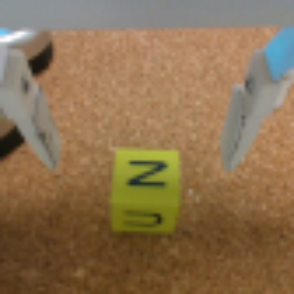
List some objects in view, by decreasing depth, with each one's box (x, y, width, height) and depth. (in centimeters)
- silver and black object: [0, 28, 52, 130], 26.7 cm
- yellow letter cube: [112, 150, 66, 84], 18.6 cm

